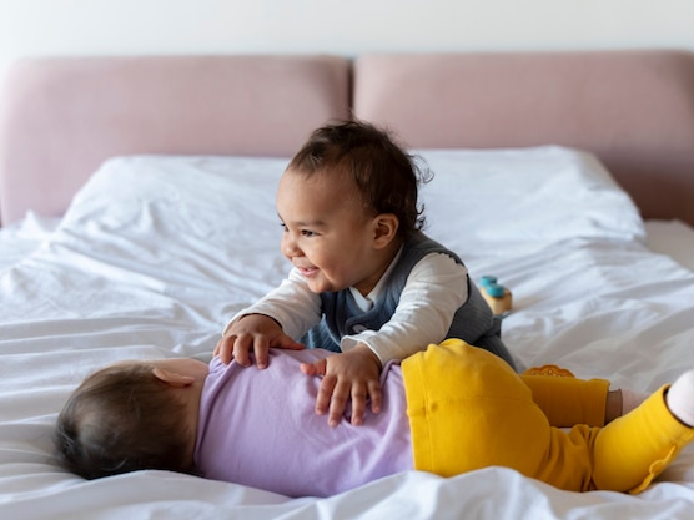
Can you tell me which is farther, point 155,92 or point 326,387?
point 155,92

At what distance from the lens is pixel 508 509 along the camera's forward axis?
0.79 metres

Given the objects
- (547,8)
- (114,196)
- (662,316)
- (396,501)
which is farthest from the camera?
(547,8)

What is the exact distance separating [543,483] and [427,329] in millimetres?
268

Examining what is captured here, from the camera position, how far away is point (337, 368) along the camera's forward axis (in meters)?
0.95

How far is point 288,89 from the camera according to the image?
2.23 meters

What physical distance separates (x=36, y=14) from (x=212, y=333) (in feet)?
4.86

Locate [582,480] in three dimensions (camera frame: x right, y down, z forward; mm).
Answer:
(271, 255, 924)

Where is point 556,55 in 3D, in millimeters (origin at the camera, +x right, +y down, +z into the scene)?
(579, -567, 2219)

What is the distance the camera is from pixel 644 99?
7.15ft

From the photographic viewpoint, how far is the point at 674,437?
87cm

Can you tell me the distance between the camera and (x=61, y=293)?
156 cm

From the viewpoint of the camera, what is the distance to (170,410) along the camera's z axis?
3.06 ft

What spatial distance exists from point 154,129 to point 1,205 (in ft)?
1.70

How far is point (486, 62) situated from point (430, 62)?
0.15 metres

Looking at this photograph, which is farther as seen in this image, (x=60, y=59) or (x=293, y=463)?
(x=60, y=59)

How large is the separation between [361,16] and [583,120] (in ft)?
2.32

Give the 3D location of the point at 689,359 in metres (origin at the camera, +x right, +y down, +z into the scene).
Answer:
(0.55, 0.16, 1.28)

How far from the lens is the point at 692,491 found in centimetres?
86

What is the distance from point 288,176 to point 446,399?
380 millimetres

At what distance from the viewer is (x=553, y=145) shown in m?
2.20

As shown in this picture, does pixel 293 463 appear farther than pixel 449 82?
No

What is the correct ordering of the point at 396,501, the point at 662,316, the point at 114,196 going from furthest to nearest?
the point at 114,196
the point at 662,316
the point at 396,501
